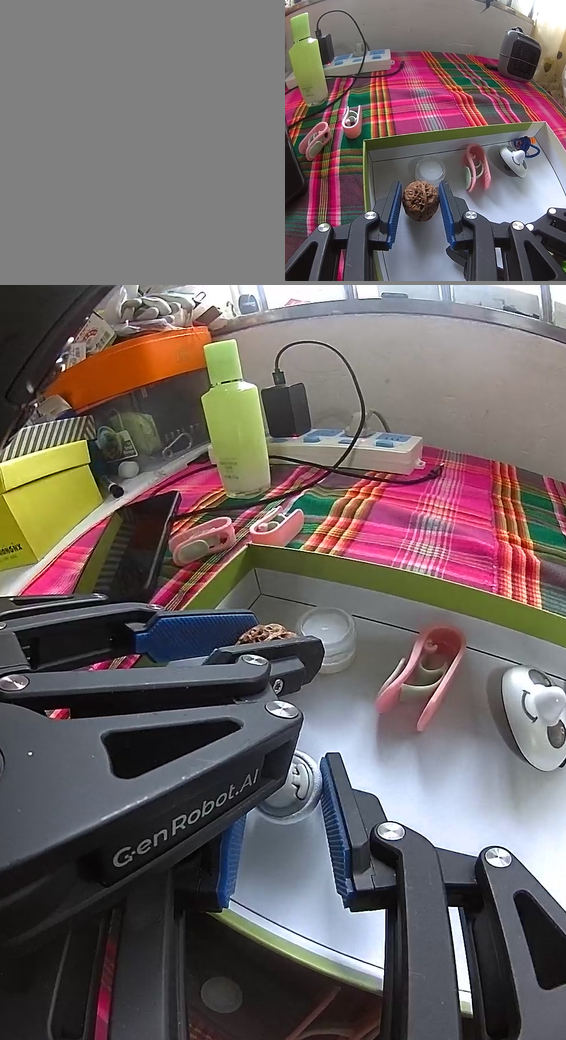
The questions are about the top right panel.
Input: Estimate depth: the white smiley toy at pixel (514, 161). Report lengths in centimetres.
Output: ~15 cm
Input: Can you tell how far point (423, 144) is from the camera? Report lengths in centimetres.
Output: ~15 cm
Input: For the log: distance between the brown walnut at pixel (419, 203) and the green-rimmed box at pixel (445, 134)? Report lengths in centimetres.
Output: ~7 cm
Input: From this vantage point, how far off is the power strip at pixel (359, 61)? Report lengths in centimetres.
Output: ~27 cm
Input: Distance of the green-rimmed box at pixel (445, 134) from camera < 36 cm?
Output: Yes
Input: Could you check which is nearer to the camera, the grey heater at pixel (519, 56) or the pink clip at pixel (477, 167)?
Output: The pink clip
